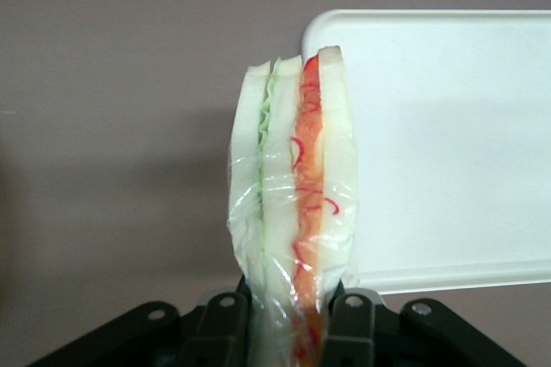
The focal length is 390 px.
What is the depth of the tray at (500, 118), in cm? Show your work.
Physical size ≈ 26.9 cm
Opposite edges: (474, 11), (474, 286)
Size in the image = 286 - 11 = 275 px
Depth = focal length × physical size / size in the image = 390 × 26.9 / 275 = 38.1 cm
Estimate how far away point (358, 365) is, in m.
0.084
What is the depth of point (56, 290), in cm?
35.8
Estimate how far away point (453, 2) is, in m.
0.365
